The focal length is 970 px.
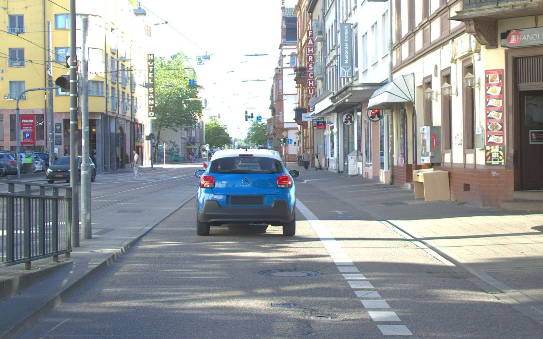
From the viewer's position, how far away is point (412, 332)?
833cm

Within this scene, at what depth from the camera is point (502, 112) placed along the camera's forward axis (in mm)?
21253

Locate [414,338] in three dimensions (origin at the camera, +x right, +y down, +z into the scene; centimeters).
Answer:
(120, 143, 808)

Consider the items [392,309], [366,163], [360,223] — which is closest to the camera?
[392,309]

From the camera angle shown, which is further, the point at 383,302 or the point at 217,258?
the point at 217,258

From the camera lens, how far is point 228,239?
53.4 feet

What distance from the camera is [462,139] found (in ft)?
81.8

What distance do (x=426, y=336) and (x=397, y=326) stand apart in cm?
48

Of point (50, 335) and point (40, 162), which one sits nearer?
point (50, 335)

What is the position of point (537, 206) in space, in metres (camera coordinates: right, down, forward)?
(5.59, 0.84, 20.23)

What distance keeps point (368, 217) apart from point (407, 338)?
1342 cm

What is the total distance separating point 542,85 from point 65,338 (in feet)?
49.9

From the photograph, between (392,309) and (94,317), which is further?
(392,309)

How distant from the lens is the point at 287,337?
8047 mm

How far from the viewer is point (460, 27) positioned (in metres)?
24.8

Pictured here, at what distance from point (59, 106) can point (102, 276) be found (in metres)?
61.4

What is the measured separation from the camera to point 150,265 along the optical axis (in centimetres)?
1296

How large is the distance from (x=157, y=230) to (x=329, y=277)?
627 cm

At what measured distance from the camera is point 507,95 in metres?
21.1

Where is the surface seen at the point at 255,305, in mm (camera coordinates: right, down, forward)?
(-142, 1385, 9693)

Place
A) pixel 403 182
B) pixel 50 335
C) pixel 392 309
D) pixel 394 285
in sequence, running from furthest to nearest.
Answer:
pixel 403 182
pixel 394 285
pixel 392 309
pixel 50 335

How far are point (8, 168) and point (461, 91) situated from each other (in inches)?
1587

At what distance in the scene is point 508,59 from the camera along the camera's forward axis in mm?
21130
